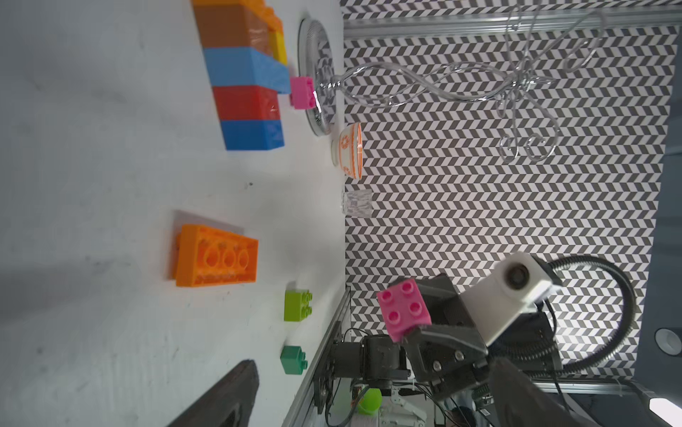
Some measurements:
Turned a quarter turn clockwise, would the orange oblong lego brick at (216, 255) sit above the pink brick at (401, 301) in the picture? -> yes
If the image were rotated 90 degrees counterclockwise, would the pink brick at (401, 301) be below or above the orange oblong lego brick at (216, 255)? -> above
